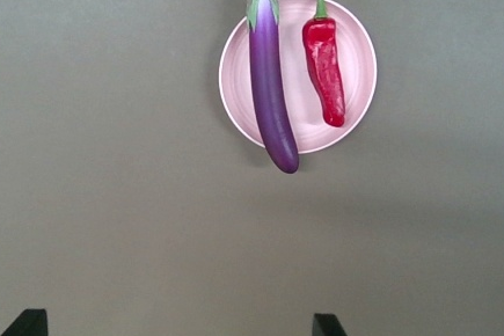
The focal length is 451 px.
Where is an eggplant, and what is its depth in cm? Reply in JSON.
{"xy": [272, 83], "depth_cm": 53.5}
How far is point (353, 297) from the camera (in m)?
0.67
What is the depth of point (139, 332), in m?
0.70
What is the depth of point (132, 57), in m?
0.59
